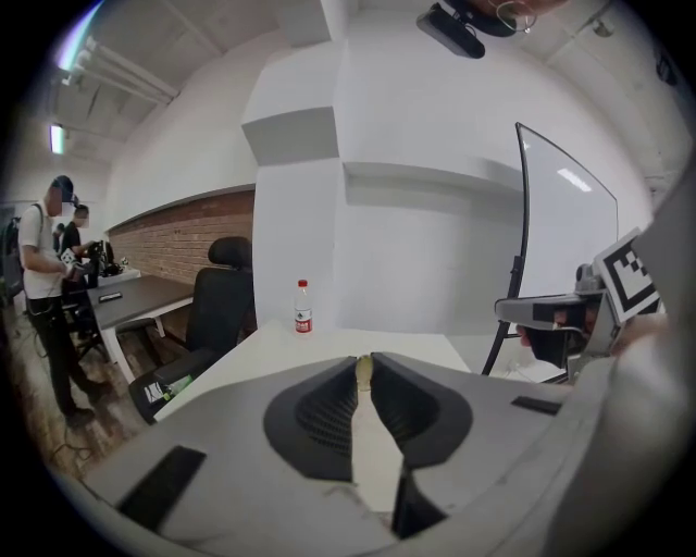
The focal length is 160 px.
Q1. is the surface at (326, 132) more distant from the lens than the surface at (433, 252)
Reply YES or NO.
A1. NO.

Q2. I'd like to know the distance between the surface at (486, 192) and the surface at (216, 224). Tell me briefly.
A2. I get 1568 mm.

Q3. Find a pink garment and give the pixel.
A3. I can't find the pink garment in this picture.

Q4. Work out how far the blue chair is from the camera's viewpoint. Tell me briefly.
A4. This image doesn't seem to have a blue chair in it.

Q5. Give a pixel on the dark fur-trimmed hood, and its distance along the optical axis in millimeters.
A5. I don't see a dark fur-trimmed hood.

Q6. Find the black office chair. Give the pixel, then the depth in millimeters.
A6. (219, 295), 734 mm

